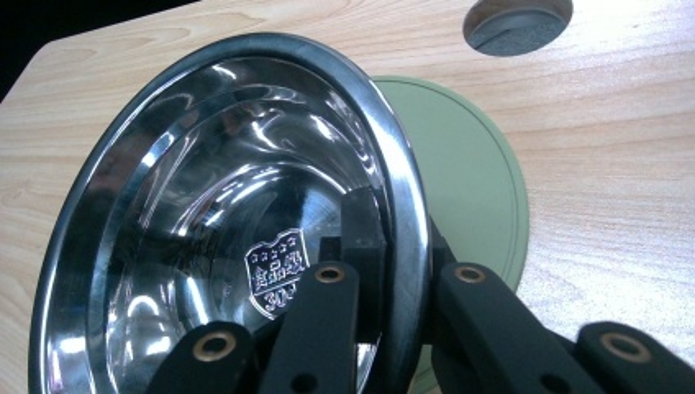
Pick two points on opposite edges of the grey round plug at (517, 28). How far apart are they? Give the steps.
Real span ≈ 4.9 cm
Endpoints: (463, 28), (564, 28)
Apparent span = 564 - 463 = 101 px
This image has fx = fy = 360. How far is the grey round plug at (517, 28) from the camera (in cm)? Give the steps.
Depth = focal length × real span / apparent span = 360 × 4.9 / 101 = 17.5 cm
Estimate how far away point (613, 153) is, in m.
0.13
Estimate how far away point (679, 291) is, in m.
0.11
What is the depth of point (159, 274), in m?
0.18
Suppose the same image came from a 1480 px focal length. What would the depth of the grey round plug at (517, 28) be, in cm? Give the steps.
Depth = focal length × real span / apparent span = 1480 × 4.9 / 101 = 71.8 cm
